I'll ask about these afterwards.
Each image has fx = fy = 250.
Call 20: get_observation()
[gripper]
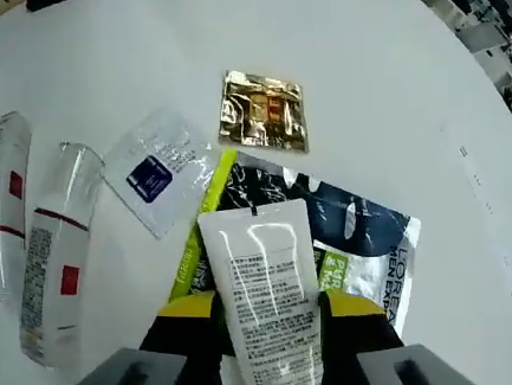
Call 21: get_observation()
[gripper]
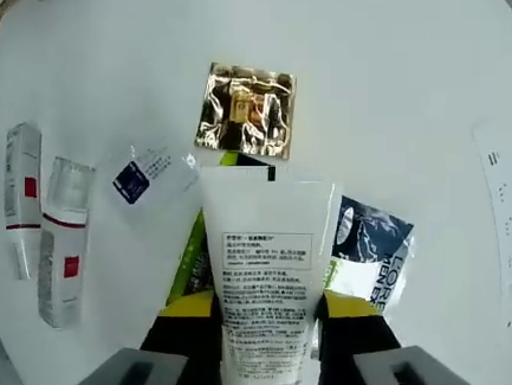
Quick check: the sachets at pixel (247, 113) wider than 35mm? yes
